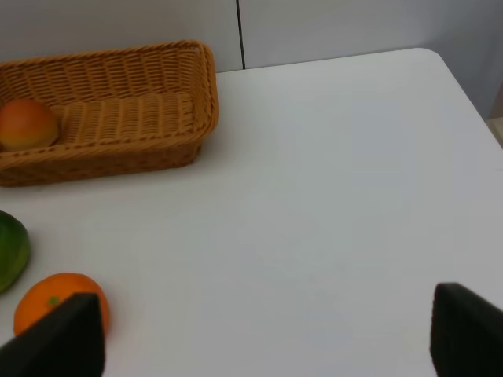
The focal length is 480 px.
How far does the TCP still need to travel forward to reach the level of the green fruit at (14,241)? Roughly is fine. Approximately 29 centimeters.
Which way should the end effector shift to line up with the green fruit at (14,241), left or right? Left.
